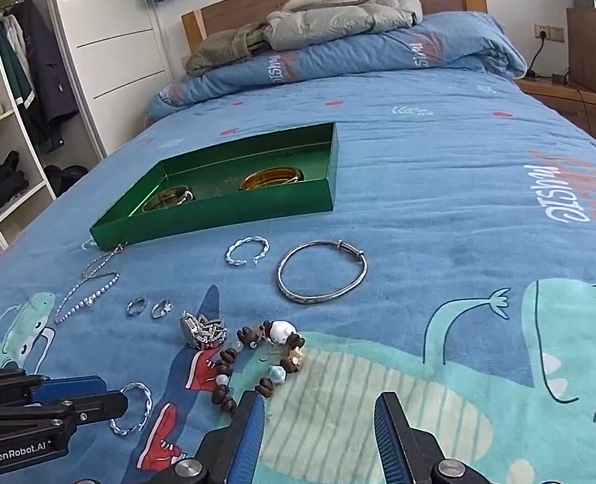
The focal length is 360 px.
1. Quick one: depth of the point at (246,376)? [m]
0.207
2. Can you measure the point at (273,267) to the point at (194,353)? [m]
0.096
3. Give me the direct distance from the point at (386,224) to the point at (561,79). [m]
1.658
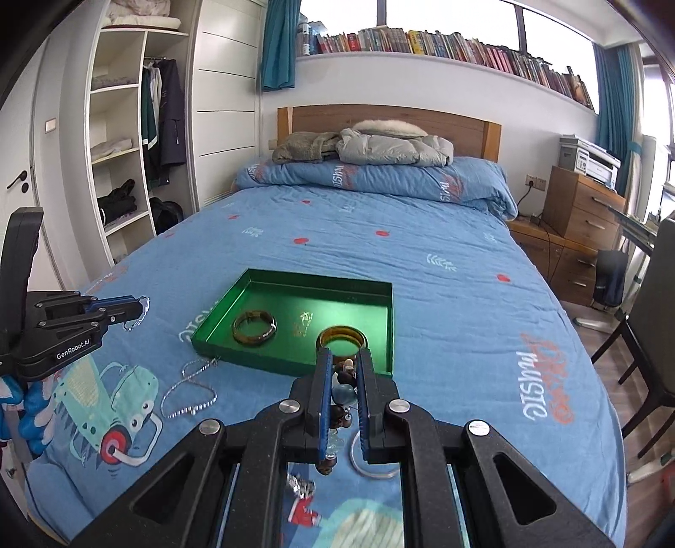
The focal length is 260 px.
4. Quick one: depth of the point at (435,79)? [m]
1.236
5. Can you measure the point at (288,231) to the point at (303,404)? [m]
0.751
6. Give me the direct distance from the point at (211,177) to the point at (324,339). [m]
1.573
